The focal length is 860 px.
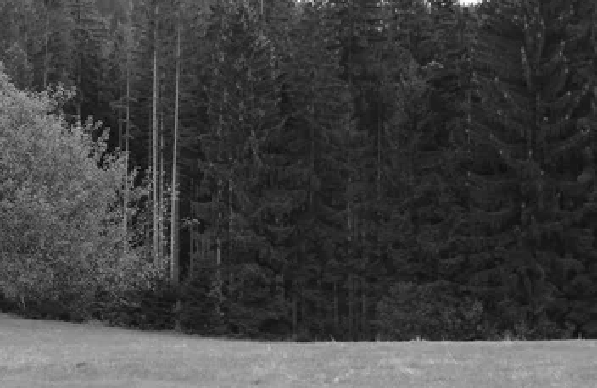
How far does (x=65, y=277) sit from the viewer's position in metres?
28.6

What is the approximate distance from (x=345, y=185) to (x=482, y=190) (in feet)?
48.1

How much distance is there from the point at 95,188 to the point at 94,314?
48498mm

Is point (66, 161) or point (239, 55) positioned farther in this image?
point (239, 55)

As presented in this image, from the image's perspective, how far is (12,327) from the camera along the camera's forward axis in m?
61.3

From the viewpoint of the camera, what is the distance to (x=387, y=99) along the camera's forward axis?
7505 cm

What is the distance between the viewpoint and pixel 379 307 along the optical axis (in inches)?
2558

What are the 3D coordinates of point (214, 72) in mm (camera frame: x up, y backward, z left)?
(10544, -73309, 7240)

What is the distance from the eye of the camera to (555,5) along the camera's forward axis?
62.8 metres

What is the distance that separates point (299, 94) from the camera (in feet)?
243

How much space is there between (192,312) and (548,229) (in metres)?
28.8

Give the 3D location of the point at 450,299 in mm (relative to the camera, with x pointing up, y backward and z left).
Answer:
(-7352, -61520, -10561)

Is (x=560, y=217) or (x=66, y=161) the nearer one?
(x=66, y=161)

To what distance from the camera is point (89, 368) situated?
93.9 feet

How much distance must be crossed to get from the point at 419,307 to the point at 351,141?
16127 millimetres

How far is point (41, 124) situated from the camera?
2840 cm

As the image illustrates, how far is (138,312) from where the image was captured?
7278cm

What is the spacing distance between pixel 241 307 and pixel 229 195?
9544 mm

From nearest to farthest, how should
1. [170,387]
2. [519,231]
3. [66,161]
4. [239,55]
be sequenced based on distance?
[170,387] → [66,161] → [519,231] → [239,55]

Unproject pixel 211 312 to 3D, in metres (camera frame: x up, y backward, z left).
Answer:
(-9.69, -69.76, 7.14)

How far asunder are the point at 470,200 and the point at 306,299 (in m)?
16.2

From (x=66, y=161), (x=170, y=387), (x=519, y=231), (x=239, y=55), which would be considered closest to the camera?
(x=170, y=387)

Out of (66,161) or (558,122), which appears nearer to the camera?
(66,161)
